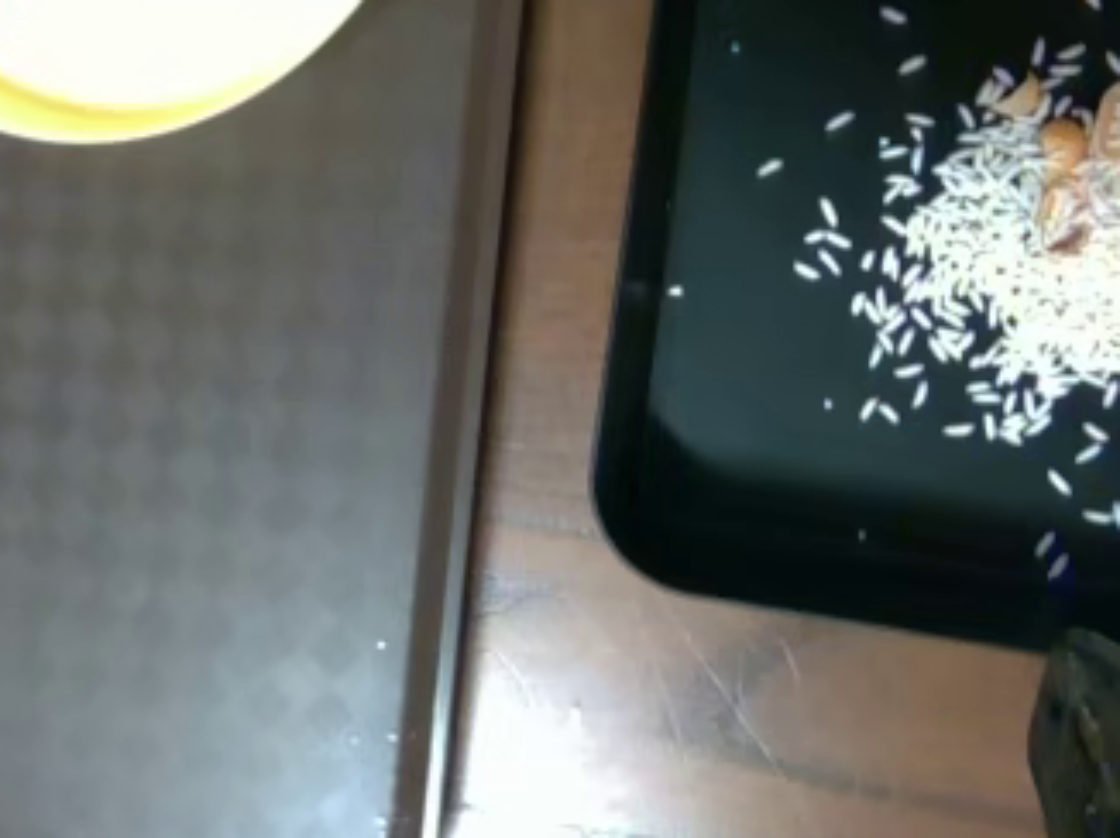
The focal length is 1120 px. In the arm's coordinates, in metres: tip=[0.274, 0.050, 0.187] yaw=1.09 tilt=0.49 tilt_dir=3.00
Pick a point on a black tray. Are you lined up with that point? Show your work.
Black tray: at (781, 506)
Spot straight below the gripper: (586, 510)
Gap right in the picture ≈ 0.047 m
Gap up in the picture ≈ -0.002 m
Picture right, in the arm's axes = (cos(yaw), sin(yaw)) = (cos(1.09), sin(1.09)) = (0.462, 0.887)
Picture up, in the arm's axes = (-sin(yaw), cos(yaw)) = (-0.887, 0.462)
Move = gap right * picture right + gap up * picture up = 0.047 * (0.462, 0.887) + (-0.002) * (-0.887, 0.462) = (0.023, 0.041) m
Goal = tip + move = (0.274, 0.050) + (0.023, 0.041) = (0.297, 0.091) m
Distance to move = sqrt(0.023^2 + 0.041^2) = 0.047 m
Lined up (within 0.02 m)? 0.047 >= 0.02, so no
